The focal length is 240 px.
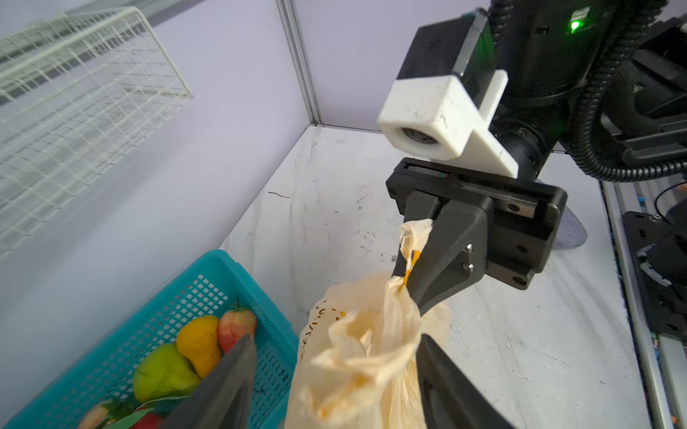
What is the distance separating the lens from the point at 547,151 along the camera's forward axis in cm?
17.5

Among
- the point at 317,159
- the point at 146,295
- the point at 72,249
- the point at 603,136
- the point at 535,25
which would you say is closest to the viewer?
the point at 535,25

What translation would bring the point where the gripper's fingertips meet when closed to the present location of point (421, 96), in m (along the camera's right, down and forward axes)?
(0.035, -0.094, 0.004)

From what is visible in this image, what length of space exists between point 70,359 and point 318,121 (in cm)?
75.6

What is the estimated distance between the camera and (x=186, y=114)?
1.475 ft

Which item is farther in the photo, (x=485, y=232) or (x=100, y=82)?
(x=100, y=82)

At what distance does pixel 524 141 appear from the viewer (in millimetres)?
165

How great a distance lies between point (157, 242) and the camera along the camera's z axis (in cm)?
44.7

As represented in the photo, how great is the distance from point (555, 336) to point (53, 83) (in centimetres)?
73.2

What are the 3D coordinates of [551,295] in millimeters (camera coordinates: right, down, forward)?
(337, 123, 378)

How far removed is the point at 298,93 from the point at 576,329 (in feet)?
2.556

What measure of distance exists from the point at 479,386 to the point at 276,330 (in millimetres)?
287

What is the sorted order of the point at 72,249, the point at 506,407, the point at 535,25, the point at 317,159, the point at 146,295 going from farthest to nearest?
the point at 317,159
the point at 146,295
the point at 72,249
the point at 506,407
the point at 535,25

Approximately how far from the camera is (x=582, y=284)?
379mm

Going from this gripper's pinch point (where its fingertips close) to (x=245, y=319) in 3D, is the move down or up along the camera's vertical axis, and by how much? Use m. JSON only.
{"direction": "down", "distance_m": 0.114}

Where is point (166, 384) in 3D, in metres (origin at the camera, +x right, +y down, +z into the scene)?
(-0.247, 0.235, 0.350)

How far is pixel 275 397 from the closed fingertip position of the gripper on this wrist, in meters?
0.347

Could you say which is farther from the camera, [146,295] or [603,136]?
[146,295]

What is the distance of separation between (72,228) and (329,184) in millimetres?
453

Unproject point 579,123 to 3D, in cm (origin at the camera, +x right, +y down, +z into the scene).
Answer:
(16.0, -5.4, 15.8)

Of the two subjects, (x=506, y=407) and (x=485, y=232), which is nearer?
(x=485, y=232)

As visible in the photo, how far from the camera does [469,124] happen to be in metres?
0.103

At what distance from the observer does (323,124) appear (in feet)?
2.736

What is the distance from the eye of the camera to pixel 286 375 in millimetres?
372

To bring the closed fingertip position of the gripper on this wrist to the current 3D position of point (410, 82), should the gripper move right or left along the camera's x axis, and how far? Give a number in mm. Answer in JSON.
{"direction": "right", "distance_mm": 32}

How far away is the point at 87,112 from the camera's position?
32.4cm

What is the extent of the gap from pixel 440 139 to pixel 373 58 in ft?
2.040
